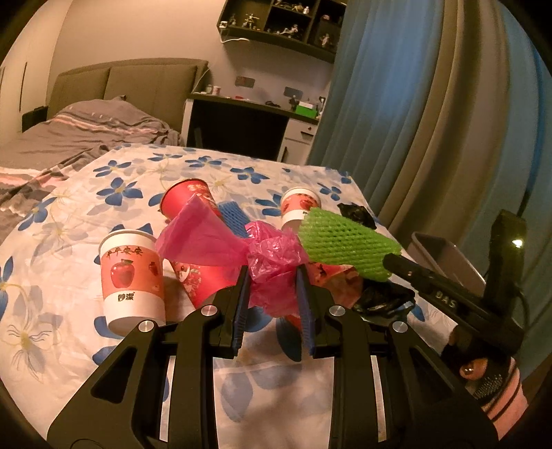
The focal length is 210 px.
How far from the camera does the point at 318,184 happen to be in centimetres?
61.6

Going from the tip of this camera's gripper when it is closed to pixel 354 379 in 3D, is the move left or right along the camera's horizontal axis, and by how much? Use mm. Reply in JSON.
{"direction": "right", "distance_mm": 23}

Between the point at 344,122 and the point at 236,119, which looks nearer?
the point at 344,122

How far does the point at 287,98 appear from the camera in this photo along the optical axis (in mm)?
1746

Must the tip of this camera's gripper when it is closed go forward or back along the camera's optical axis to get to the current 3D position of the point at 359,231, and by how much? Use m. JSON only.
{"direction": "forward", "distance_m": 0.089}

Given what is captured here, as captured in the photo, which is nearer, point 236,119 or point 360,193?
point 360,193

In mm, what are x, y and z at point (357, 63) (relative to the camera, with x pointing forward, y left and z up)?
(885, -477, 898)

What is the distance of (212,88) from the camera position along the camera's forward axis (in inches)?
51.31

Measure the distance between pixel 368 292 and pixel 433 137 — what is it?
0.531 m

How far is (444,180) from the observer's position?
472mm

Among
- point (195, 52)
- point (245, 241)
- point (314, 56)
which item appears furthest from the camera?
point (314, 56)

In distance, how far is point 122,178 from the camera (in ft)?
1.180

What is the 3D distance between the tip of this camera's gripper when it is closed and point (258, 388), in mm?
111

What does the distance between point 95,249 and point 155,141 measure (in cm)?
115.0

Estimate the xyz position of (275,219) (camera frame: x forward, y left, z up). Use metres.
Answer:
(0.382, -0.003, 0.001)

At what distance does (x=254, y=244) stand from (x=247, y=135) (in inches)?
60.57

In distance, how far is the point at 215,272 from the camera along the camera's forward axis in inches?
6.77

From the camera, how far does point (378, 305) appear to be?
0.729ft

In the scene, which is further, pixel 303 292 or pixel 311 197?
pixel 311 197

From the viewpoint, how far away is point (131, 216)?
27.5cm

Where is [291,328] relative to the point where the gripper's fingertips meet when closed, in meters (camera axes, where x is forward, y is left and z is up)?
(0.071, -0.019, -0.080)

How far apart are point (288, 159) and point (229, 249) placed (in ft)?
4.775

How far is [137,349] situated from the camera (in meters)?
0.050

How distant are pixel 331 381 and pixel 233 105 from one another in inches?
58.95

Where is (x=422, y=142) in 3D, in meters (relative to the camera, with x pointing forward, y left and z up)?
(0.513, -0.474, 0.247)

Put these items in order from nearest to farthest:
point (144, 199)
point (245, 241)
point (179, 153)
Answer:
1. point (245, 241)
2. point (144, 199)
3. point (179, 153)

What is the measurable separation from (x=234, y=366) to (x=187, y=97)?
4.816 ft
